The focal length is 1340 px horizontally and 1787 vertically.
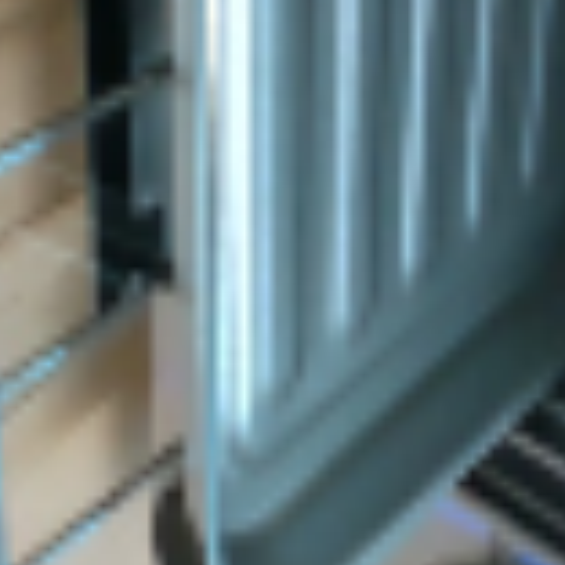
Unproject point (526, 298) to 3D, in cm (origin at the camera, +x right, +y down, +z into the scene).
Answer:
(5.1, 0.3, 28.0)

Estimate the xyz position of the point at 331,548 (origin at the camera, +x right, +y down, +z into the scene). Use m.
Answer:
(0.008, 0.034, 0.225)

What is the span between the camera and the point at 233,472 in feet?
0.730

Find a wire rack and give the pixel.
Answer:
(48, 342)

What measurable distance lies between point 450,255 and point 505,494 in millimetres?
40

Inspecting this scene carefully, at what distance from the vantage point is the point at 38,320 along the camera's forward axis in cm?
33.2

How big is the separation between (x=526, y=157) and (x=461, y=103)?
30 mm

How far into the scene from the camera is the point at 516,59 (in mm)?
269

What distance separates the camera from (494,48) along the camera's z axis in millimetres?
261

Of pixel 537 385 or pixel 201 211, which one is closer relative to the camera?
pixel 201 211

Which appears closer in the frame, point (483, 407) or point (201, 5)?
point (201, 5)

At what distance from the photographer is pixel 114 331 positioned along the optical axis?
357 millimetres

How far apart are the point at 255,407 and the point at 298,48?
4.5cm

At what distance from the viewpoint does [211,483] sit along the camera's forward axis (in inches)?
8.14

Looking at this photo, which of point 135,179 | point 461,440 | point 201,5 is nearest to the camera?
point 201,5

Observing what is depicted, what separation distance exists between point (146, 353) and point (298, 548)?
0.152 metres

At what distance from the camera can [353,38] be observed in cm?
22.4

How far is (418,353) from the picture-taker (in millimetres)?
259
